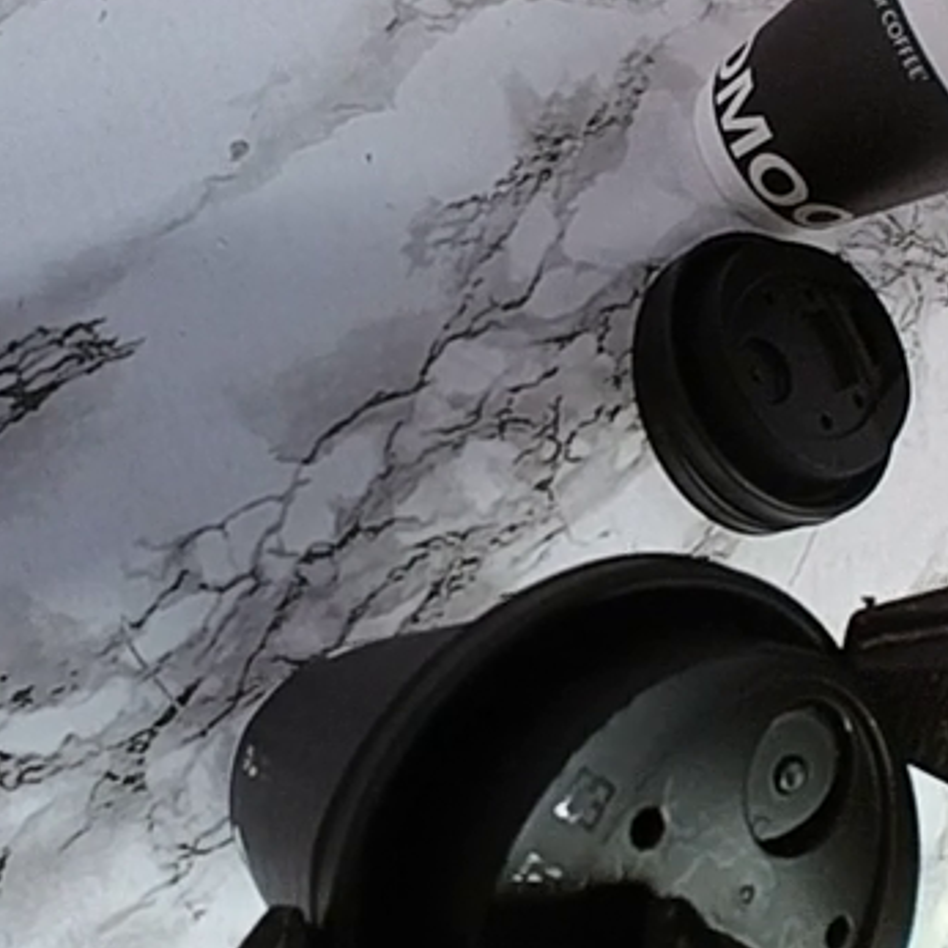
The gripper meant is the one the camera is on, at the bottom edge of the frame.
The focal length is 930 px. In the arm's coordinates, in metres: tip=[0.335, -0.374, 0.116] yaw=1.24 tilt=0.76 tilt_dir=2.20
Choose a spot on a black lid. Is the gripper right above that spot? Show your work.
Black lid: at (771, 368)
Where the gripper would land: (477, 943)
Offset right in the image: about 0.138 m
Offset up in the image: about 0.101 m
Image right, in the arm's axes = (cos(yaw), sin(yaw)) = (cos(1.24), sin(1.24)) = (0.325, 0.946)
Image up, in the arm's axes = (-sin(yaw), cos(yaw)) = (-0.946, 0.325)
Move = offset right * image right + offset up * image up = 0.138 * (0.325, 0.946) + 0.101 * (-0.946, 0.325) = (-0.051, 0.163) m
Goal = tip + move = (0.335, -0.374) + (-0.051, 0.163) = (0.284, -0.211) m
Distance to move = sqrt((-0.051)^2 + 0.163^2) = 0.171 m
Lined up (within 0.02 m)? 0.171 >= 0.02, so no
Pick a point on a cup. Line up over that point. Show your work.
Cup: at (930, 72)
Where the gripper would land: (477, 943)
Offset right in the image: about 0.140 m
Offset up in the image: about 0.163 m
Image right, in the arm's axes = (cos(yaw), sin(yaw)) = (cos(1.24), sin(1.24)) = (0.325, 0.946)
Image up, in the arm's axes = (-sin(yaw), cos(yaw)) = (-0.946, 0.325)
Move = offset right * image right + offset up * image up = 0.140 * (0.325, 0.946) + 0.163 * (-0.946, 0.325) = (-0.109, 0.185) m
Goal = tip + move = (0.335, -0.374) + (-0.109, 0.185) = (0.226, -0.189) m
Distance to move = sqrt((-0.109)^2 + 0.185^2) = 0.215 m
Lined up before moving (within 0.02 m)? 0.215 >= 0.02, so no
